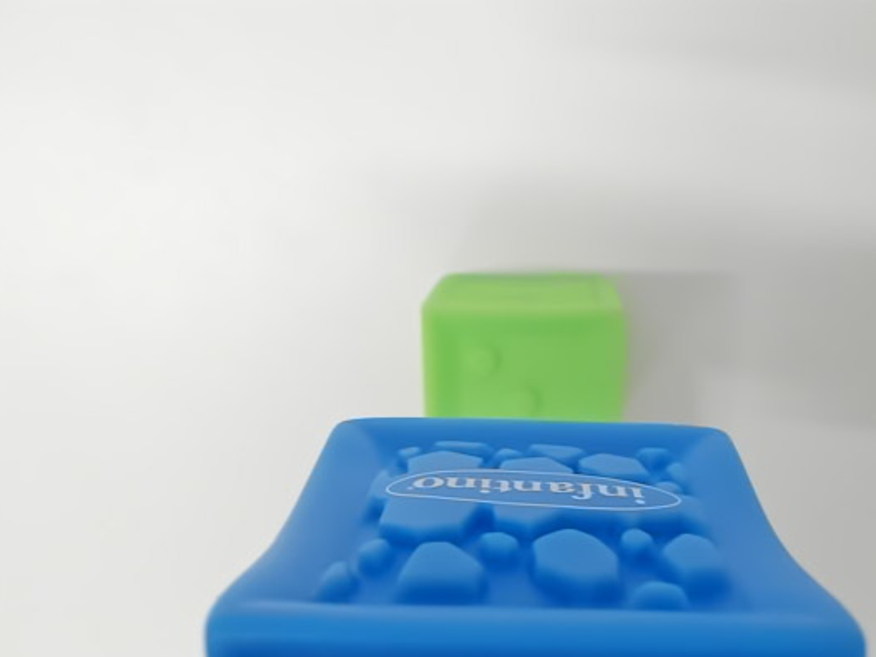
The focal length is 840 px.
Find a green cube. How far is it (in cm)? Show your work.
Pixel: (519, 345)
Edge pixels: (424, 346), (625, 346)
Apparent span = 625 - 424 = 201 px
Real span ≈ 5.3 cm
Distance from the camera = focal length × real span / apparent span = 840 × 5.3 / 201 = 22.1 cm
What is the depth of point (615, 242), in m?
0.26
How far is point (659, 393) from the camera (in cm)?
27.6
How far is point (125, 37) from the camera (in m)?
0.25
